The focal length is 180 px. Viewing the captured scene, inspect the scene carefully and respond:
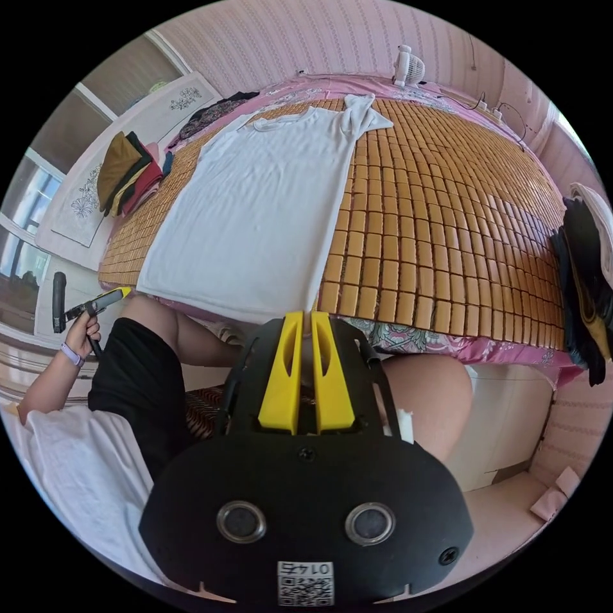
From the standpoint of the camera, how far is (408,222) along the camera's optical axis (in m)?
0.29

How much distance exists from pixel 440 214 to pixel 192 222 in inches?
24.83

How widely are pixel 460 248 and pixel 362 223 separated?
0.20 meters

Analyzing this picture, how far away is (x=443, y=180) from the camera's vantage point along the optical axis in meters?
0.29

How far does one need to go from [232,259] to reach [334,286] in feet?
0.74

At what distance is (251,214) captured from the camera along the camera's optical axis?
38.1cm

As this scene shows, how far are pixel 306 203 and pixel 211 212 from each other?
10.95 inches

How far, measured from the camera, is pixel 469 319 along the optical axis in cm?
23.1

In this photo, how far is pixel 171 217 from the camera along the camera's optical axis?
0.48 m

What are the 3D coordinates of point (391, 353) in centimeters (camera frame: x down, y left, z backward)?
(8.7, -16.0, -30.7)

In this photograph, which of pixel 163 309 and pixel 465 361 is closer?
pixel 465 361

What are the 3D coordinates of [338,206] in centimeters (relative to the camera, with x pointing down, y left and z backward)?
(-20.2, -6.4, -32.9)

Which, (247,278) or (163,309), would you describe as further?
(163,309)

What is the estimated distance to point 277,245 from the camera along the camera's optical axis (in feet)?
1.12

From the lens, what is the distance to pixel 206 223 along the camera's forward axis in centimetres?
41.9

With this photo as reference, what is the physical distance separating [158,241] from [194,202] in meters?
0.18

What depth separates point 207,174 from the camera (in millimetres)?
499

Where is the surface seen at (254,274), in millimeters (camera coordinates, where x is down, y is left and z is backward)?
(-63, 102, -341)

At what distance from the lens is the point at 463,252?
255 mm

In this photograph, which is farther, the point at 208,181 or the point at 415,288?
the point at 208,181

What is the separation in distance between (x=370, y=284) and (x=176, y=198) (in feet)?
2.49
